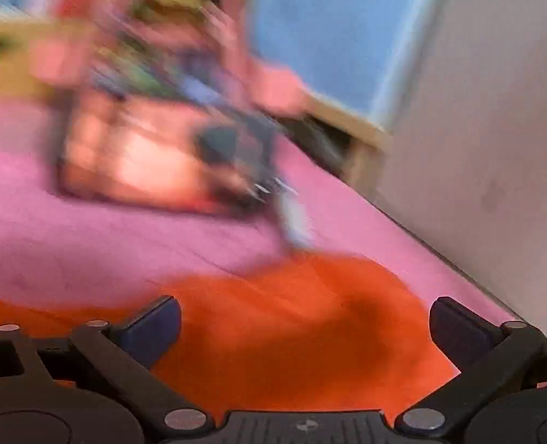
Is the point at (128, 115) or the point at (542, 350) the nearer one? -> The point at (542, 350)
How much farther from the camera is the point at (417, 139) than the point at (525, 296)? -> About 5.6 cm
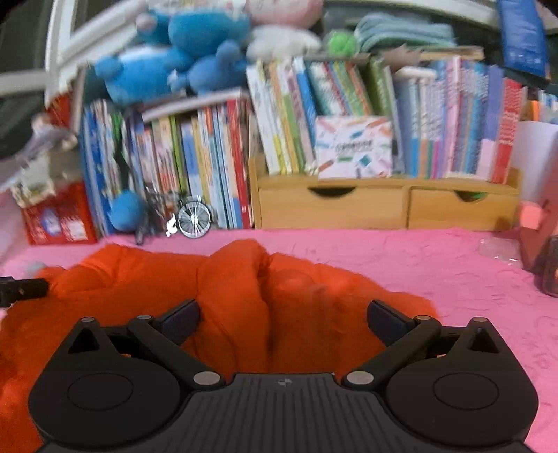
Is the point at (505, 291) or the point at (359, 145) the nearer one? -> The point at (505, 291)
